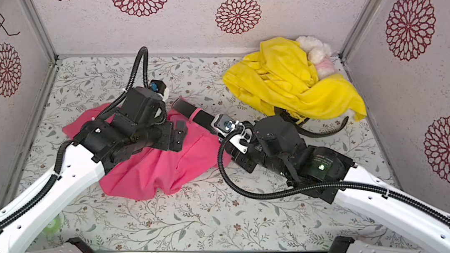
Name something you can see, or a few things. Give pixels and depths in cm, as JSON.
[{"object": "white pink plush toy", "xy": [319, 52], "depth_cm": 102.5}, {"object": "yellow garment", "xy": [280, 76], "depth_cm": 101.0}]
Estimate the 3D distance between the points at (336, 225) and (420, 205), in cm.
43.9
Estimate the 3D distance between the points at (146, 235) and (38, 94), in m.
0.692
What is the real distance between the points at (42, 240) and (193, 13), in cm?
84.7
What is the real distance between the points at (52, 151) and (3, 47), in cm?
35.9
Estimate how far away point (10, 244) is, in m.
0.401
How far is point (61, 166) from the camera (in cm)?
47.3
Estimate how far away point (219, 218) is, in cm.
84.3
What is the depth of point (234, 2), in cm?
110.1
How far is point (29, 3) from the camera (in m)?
1.053
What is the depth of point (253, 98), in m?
1.063
